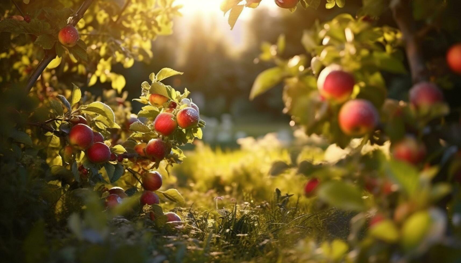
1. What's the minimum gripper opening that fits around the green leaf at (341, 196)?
0.045 m
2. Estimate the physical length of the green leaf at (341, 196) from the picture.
0.085 m
